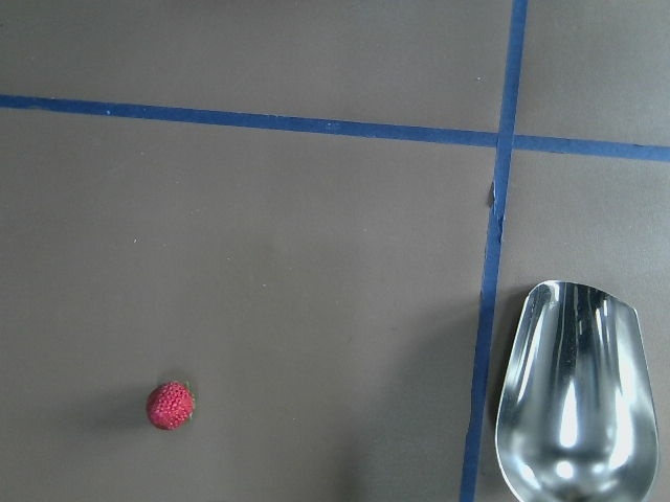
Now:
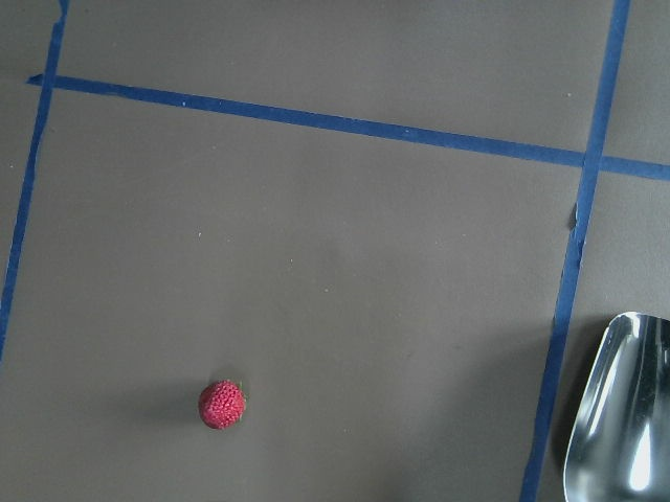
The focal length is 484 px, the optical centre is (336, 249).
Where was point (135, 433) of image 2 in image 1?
[88, 442]
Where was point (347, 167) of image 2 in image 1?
[274, 164]
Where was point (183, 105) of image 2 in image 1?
[108, 113]
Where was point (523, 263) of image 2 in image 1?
[449, 242]
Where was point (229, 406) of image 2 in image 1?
[177, 406]
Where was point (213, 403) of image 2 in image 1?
[159, 404]
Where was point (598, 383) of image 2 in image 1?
[523, 349]
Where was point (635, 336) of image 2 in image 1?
[555, 302]
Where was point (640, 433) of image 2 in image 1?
[566, 393]
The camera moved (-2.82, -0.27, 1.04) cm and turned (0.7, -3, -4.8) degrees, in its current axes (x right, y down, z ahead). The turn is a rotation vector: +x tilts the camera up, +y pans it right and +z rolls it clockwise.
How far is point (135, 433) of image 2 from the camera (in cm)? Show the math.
Same point in image 1: (88, 442)
Lens distortion: small
Without the rotation = (88, 442) rotated by (-0.7, 3, 4.8) degrees = (103, 424)
Parallax in x = 103 - 135 = -32 px
Pixels from centre = 103 - 336 = -233 px
Depth = (focal length * move right - pixels from centre * move ahead) / parallax = (484 * (-2.82) - (-233) * 1.04) / (-32) = (-1364.88 - (-242.32)) / (-32) = -1122.56 / (-32) = 35.1 cm
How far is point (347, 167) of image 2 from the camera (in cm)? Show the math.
Same point in image 1: (274, 164)
Lens distortion: small
Without the rotation = (274, 164) rotated by (-0.7, 3, 4.8) degrees = (307, 167)
Parallax in x = 307 - 347 = -40 px
Pixels from centre = 307 - 336 = -29 px
Depth = (focal length * move right - pixels from centre * move ahead) / parallax = (484 * (-2.82) - (-29) * 1.04) / (-40) = (-1364.88 - (-30.16)) / (-40) = -1334.72 / (-40) = 33.4 cm
